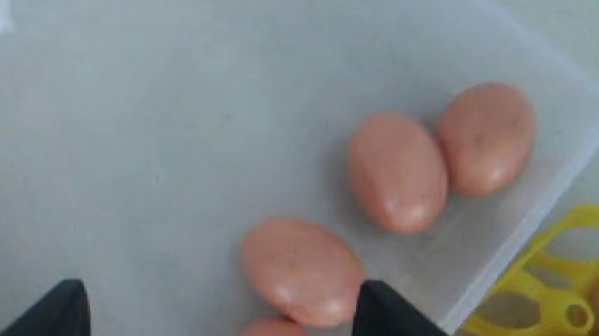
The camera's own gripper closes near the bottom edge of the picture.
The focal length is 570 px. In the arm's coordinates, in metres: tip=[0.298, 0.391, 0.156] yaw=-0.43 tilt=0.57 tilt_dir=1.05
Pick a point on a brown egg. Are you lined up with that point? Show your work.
Brown egg: at (488, 124)
Where the gripper would land: (199, 302)
Gap right in the picture ≈ 0.120 m
Gap up in the picture ≈ 0.078 m
Picture right, in the arm's axes = (cos(yaw), sin(yaw)) = (cos(-0.43), sin(-0.43)) = (0.909, -0.417)
Picture up, in the arm's axes = (-sin(yaw), cos(yaw)) = (0.417, 0.909)
Move = gap right × picture right + gap up × picture up = 0.120 × (0.909, -0.417) + 0.078 × (0.417, 0.909) = (0.142, 0.021) m
Target = tip + move = (0.298, 0.391) + (0.142, 0.021) = (0.440, 0.412) m
Distance to move = √(0.142² + 0.021²) = 0.144 m
Lined up (within 0.02 m)? 0.144 ≥ 0.02, so no
